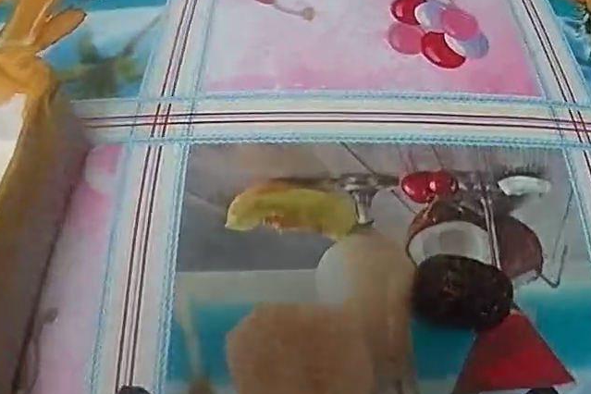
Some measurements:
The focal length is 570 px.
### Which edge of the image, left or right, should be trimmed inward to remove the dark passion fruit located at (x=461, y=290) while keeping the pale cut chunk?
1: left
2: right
2: right

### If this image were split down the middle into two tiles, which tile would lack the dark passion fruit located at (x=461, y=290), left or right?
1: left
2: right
1: left

